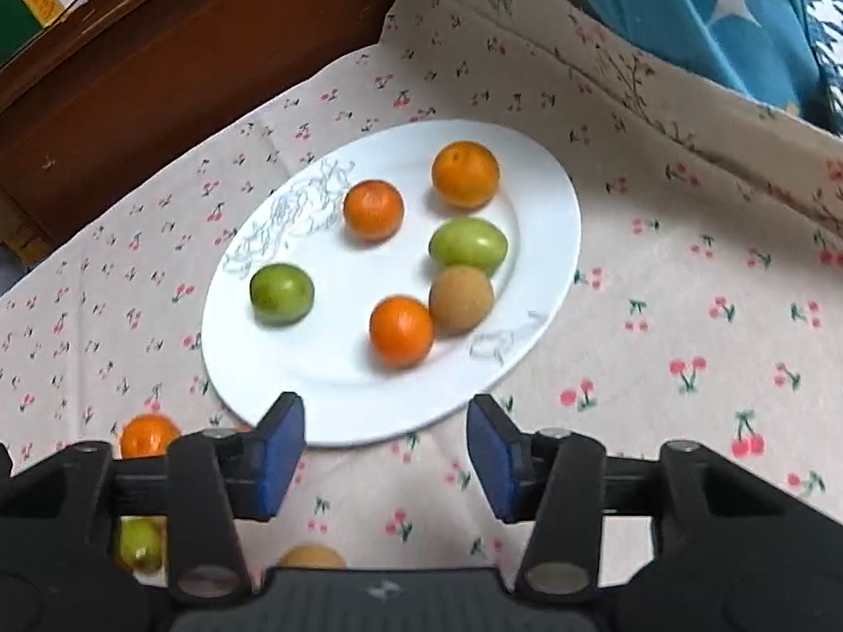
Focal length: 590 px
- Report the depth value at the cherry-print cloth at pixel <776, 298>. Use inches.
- Maybe 7.7 inches.
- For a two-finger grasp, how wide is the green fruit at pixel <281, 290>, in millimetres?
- I'd put it at 32 millimetres.
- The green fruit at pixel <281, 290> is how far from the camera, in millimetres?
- It's roughly 285 millimetres from the lens.
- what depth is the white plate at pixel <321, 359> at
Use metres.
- Its depth is about 0.277 metres.
